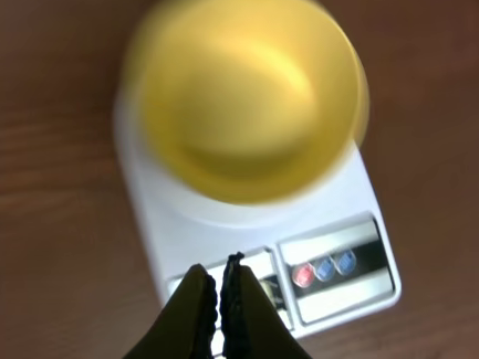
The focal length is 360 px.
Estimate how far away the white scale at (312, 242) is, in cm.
23.7
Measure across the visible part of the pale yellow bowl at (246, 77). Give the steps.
Actual size: about 11.6 cm
Edge pixels: (150, 146), (338, 29)
Size in the image = sqrt((338 - 150)^2 + (146 - 29)^2) = 221 px
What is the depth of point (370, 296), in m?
0.235
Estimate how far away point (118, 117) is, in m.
0.261
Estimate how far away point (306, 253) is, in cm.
23.2
